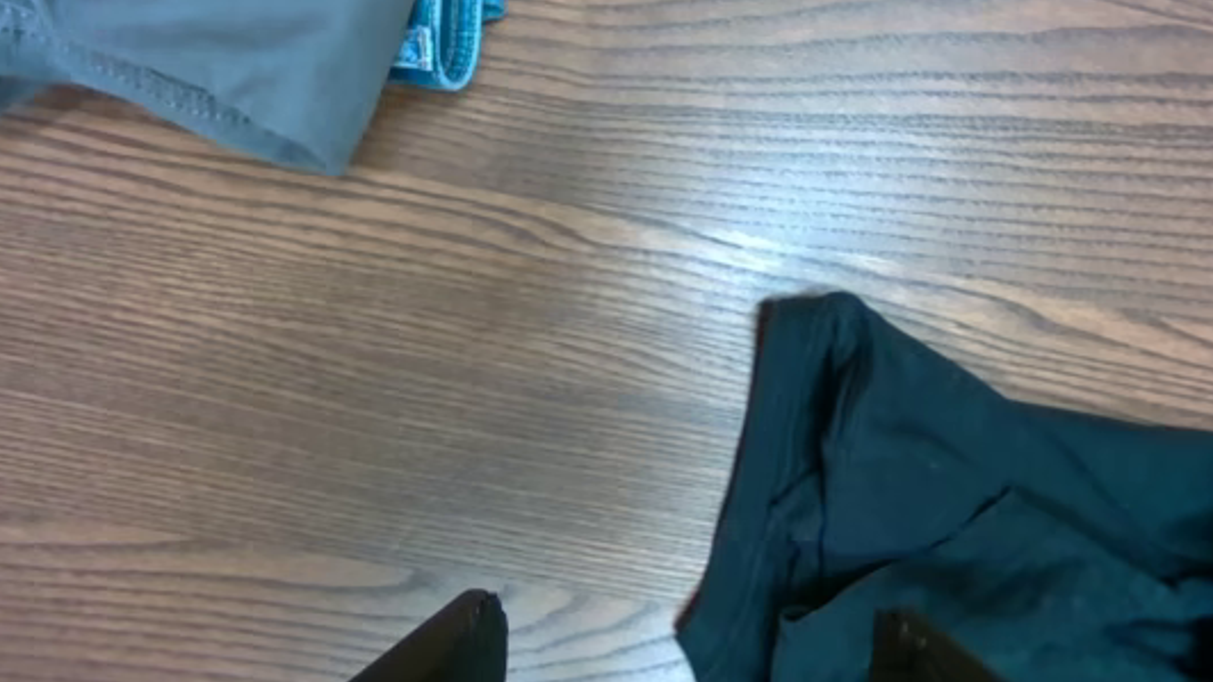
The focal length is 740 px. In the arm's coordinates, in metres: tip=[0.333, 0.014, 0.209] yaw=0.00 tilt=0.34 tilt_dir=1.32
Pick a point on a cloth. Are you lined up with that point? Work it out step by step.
Cloth: at (1170, 571)
Spot straight below the gripper: (645, 384)
Gap right in the image ~ 0.238 m
Gap up in the image ~ -0.084 m
Image right, in the arm's axes = (cos(yaw), sin(yaw)) = (cos(0.00), sin(0.00)) = (1.000, 0.000)
Image up, in the arm's axes = (-sin(yaw), cos(yaw)) = (0.000, 1.000)
Move = gap right * image right + gap up * image up = 0.238 * (1.000, 0.000) + (-0.084) * (0.000, 1.000) = (0.238, -0.084) m
New position = tip + move = (0.333, 0.014) + (0.238, -0.084) = (0.571, -0.070) m
Distance to move = sqrt(0.238**2 + (-0.084)**2) = 0.252 m
Lined up (within 0.02 m)? 0.252 >= 0.02, so no
